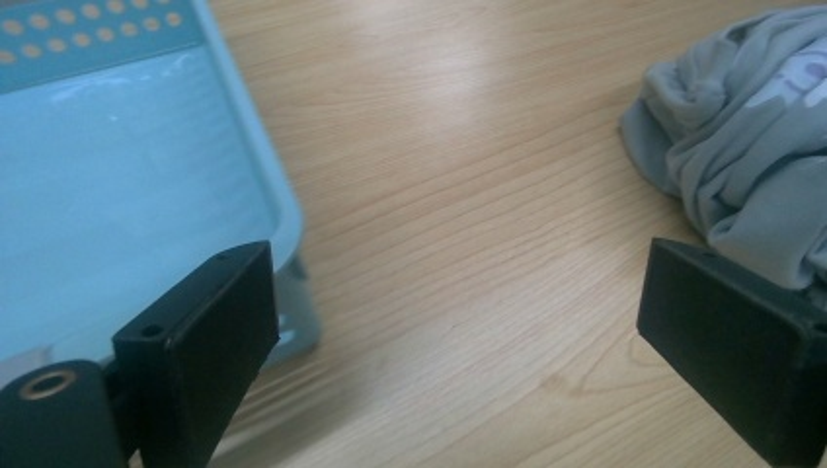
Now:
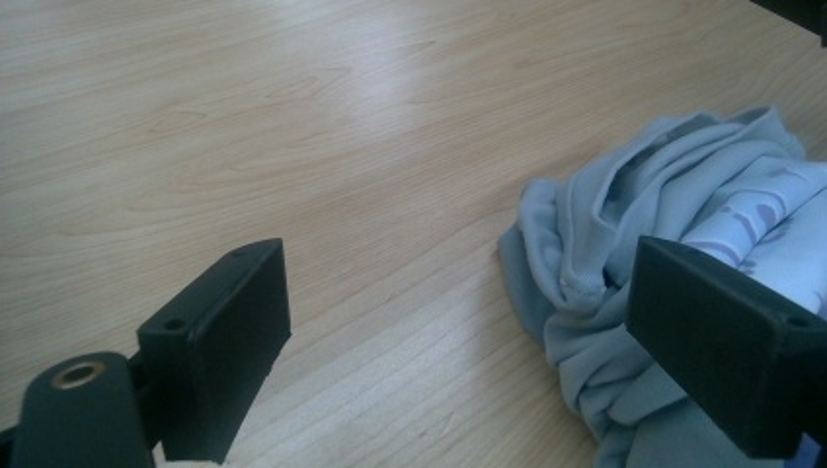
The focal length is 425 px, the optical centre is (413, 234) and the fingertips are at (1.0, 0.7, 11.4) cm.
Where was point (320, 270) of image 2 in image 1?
[480, 133]
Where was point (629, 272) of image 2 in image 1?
[742, 88]
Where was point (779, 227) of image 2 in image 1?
out of view
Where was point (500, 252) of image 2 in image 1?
[621, 127]
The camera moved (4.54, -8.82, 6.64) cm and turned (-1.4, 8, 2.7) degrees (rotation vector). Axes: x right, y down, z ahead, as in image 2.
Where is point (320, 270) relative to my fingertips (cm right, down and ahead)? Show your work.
In image 1: (480, 133)
Lens distortion: small
Without the rotation = (480, 133) rotated by (1.4, -8, -2.7) degrees = (415, 122)
Disparity in y = 122 - 270 = -148 px
Pixels from centre = 122 - 234 = -112 px
Depth = (focal length × move down - pixels from centre × move ahead) / disparity = (425 × (-8.82) - (-112) × 6.64) / (-148) = (-3748.5 - (-743.68)) / (-148) = -3004.82 / (-148) = 20.3 cm
Right of the camera = (x - centre x) × depth / focal length = (320 - 413) × 20.3 / 425 = -4.4 cm
Down from the camera = (y - centre y) × depth / focal length = (270 - 234) × 20.3 / 425 = 1.7 cm
Offset = (right, down, depth) - fingertips = (-4.4, 1.7, 20.3) - (1.0, 0.7, 11.4) = (-5.4, 1.0, 8.9) cm
Between the fingers? no
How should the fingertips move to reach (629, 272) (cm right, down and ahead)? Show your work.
In image 1: (742, 88)
Lens distortion: small
Without the rotation = (742, 88) rotated by (1.4, -8, -2.7) degrees = (652, 77)
Disparity in y = 77 - 272 = -195 px
Pixels from centre = 77 - 234 = -157 px
Depth = (focal length × move down - pixels from centre × move ahead) / disparity = (425 × (-8.82) - (-157) × 6.64) / (-195) = (-3748.5 - (-1042.48)) / (-195) = -2706.02 / (-195) = 13.9 cm
Right of the camera = (x - centre x) × depth / focal length = (629 - 413) × 13.9 / 425 = 7.1 cm
Down from the camera = (y - centre y) × depth / focal length = (272 - 234) × 13.9 / 425 = 1.2 cm
Offset = (right, down, depth) - fingertips = (7.1, 1.2, 13.9) - (1.0, 0.7, 11.4) = (6.1, 0.5, 2.5) cm
Between the fingers? no
